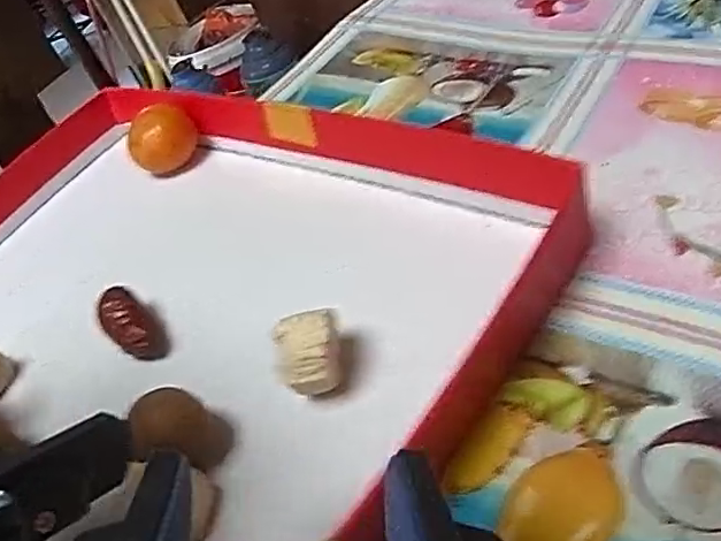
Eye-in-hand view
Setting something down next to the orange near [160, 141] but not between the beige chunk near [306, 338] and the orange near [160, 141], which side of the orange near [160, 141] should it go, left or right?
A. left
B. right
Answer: A.
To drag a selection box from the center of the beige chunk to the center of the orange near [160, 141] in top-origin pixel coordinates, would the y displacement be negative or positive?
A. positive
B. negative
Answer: B.
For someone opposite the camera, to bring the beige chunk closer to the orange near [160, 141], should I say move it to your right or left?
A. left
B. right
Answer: B.
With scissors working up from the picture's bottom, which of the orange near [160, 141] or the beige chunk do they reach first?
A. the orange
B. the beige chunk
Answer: B.
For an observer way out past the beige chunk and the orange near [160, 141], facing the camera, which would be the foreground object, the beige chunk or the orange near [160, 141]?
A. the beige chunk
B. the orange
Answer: B.
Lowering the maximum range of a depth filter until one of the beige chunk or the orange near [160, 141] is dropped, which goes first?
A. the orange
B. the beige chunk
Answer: A.
